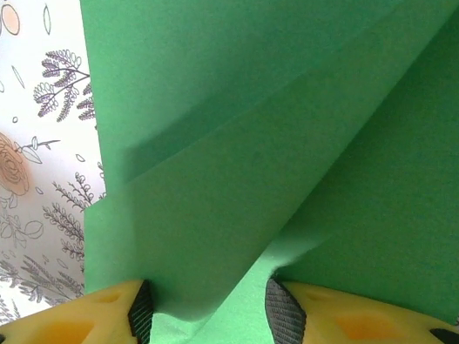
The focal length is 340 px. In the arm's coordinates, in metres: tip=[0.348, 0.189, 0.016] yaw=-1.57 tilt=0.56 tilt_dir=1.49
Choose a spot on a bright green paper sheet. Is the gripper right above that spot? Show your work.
Bright green paper sheet: pixel (240, 69)
Going straight down, the gripper lands at: (215, 293)
Gap right in the picture ≈ 0.004 m
Gap up in the picture ≈ 0.059 m
Picture right, in the arm's axes = (cos(yaw), sin(yaw)) = (cos(-1.57), sin(-1.57)) = (0.001, -1.000)
Picture up, in the arm's axes = (-sin(yaw), cos(yaw)) = (1.000, 0.001)
Move = gap right × picture right + gap up × picture up = 0.004 × (0.001, -1.000) + 0.059 × (1.000, 0.001) = (0.059, -0.004) m
Goal = tip + move = (0.348, 0.189) + (0.059, -0.004) = (0.407, 0.185) m
Distance to move = √(0.059² + (-0.004)²) = 0.059 m
Lined up (within 0.02 m)? 0.059 ≥ 0.02, so no
